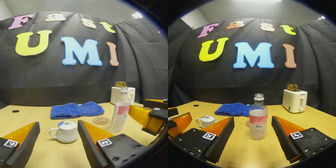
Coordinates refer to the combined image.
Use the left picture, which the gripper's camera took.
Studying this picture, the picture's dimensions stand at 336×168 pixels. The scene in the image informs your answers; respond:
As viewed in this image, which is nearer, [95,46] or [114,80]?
[95,46]

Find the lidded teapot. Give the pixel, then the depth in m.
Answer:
(65, 131), 0.214 m

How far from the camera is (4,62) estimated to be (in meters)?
0.44

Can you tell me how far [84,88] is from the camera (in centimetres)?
72.9

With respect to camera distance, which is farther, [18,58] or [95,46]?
[95,46]

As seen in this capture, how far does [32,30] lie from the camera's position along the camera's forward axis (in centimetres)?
54.9

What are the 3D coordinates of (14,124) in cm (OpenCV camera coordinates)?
(-31.8, 23.3, 24.9)

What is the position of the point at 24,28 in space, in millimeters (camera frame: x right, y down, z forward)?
(-546, -706, 513)

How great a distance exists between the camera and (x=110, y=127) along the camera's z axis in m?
0.31

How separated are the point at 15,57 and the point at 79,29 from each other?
29.33 inches

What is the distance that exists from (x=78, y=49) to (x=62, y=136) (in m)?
0.74

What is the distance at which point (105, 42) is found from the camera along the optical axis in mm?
839

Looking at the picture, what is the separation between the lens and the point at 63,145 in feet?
0.65

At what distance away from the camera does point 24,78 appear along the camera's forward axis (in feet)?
1.77

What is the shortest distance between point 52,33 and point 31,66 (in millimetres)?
436

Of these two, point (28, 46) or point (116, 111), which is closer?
point (116, 111)

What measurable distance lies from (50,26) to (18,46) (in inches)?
16.62

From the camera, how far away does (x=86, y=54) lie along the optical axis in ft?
2.44
